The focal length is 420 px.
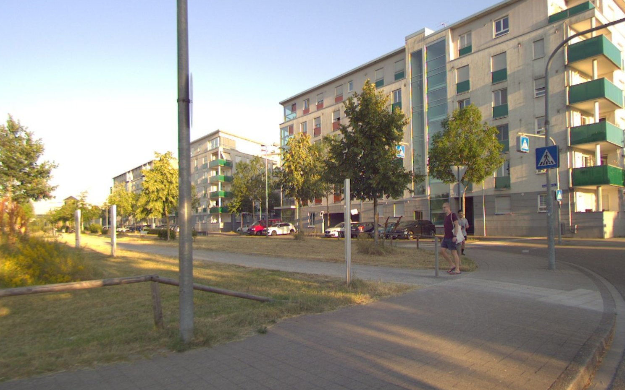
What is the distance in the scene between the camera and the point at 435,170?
101 ft

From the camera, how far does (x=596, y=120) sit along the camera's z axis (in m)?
28.9

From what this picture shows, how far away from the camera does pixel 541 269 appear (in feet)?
36.5

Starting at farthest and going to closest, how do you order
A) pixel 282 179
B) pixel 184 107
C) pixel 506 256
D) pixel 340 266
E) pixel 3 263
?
pixel 282 179
pixel 506 256
pixel 340 266
pixel 3 263
pixel 184 107

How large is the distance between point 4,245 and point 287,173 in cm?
1815

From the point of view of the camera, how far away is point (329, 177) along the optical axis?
1679 centimetres

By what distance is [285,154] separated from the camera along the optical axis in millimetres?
25132

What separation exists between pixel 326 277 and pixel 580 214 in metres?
27.4

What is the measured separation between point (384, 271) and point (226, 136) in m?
71.8

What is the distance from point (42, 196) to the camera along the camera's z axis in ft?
75.4

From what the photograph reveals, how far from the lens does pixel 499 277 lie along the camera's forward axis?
31.4ft

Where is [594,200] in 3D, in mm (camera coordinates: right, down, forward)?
(21020, 426, 32143)

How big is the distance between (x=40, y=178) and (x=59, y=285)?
17.2m

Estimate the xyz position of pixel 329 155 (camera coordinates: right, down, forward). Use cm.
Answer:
(68, -157, 1735)

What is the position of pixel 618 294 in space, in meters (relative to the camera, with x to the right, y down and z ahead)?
(5.47, 1.72, 7.68)

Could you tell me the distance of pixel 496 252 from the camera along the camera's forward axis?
16.7 m

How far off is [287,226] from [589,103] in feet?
102

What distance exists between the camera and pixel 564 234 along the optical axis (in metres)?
30.7

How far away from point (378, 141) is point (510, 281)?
8.32m

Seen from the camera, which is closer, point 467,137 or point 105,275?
point 105,275

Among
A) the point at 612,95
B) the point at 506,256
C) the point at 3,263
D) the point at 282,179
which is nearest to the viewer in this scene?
the point at 3,263

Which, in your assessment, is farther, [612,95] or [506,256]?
[612,95]
